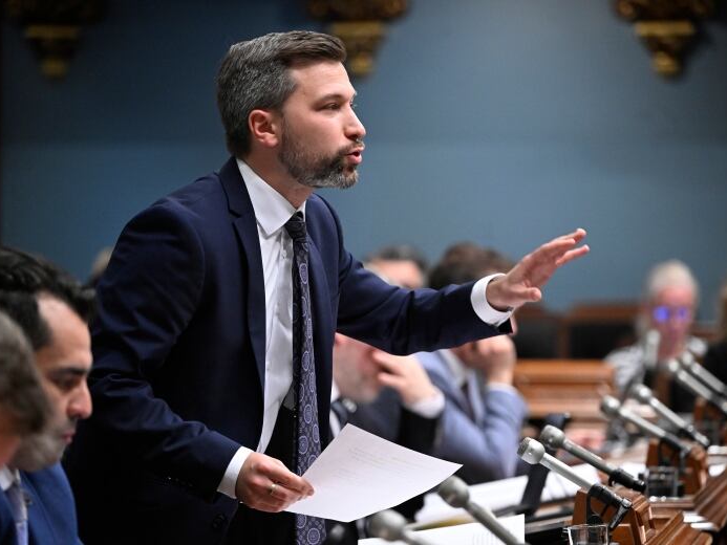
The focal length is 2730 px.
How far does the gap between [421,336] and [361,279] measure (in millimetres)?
219

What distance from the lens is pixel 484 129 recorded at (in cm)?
1884

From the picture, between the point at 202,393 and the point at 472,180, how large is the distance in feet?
46.5

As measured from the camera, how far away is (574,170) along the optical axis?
18.7 metres

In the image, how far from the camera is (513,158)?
18.8 meters

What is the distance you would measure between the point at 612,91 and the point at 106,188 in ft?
12.1

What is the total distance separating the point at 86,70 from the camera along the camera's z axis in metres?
19.4

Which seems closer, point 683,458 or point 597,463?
point 597,463

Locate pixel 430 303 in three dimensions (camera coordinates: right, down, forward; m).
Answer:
(0.13, 0.06, 5.36)

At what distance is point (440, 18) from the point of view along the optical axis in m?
18.9

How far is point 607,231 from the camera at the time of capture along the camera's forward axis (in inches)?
734

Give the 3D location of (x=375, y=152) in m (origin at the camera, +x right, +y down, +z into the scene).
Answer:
(0.08, -0.84, 19.03)

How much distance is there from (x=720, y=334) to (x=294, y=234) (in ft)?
22.2

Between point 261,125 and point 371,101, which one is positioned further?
point 371,101

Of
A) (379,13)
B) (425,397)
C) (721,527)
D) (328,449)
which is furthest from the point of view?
(379,13)

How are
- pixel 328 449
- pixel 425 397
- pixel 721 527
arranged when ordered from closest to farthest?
pixel 328 449, pixel 721 527, pixel 425 397

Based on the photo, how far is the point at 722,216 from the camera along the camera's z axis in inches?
731

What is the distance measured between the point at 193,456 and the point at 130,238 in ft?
1.56

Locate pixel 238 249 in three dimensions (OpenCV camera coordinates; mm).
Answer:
(-225, -41, 4919)

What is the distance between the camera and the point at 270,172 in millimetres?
5091

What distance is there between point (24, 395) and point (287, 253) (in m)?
2.27

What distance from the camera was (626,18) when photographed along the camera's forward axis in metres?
18.4

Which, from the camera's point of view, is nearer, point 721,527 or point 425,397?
point 721,527
